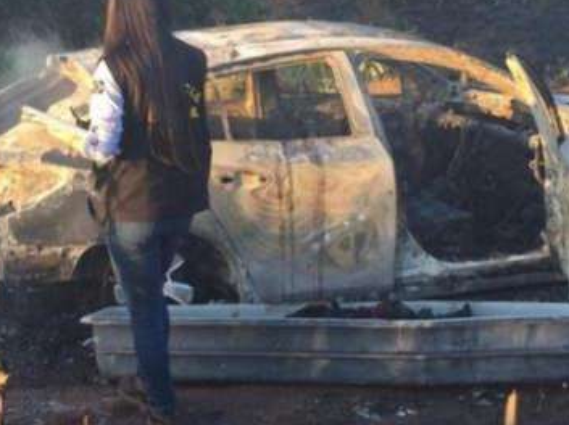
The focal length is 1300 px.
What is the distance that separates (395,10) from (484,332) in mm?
15719

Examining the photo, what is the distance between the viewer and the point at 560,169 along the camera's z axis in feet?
22.1

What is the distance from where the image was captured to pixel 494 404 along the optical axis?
5772 mm

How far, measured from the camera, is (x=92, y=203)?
5.16 m

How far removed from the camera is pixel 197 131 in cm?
508

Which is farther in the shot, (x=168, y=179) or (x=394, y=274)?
(x=394, y=274)

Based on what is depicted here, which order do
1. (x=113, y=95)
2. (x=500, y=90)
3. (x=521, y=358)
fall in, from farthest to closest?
(x=500, y=90)
(x=521, y=358)
(x=113, y=95)

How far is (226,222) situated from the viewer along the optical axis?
6.32 meters

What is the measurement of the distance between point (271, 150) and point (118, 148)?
153 cm

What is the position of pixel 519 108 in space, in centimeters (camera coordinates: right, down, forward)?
(136, -60, 747)

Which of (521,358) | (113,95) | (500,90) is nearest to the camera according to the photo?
(113,95)

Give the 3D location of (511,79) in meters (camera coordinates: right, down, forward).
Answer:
(1.27, -0.74, 7.19)

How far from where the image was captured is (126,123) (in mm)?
4962

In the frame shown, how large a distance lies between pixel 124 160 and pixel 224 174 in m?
1.34

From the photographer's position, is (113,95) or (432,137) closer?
(113,95)

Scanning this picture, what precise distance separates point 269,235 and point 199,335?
79 cm

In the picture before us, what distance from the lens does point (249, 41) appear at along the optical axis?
264 inches

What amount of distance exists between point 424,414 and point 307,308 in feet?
2.53

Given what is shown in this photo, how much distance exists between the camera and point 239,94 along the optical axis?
6.55 metres

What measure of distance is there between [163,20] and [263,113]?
5.57ft

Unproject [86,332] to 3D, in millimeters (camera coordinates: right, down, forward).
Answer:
(-1023, 620, 6777)

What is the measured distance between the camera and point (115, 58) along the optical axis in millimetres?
4933

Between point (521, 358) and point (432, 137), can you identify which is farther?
point (432, 137)
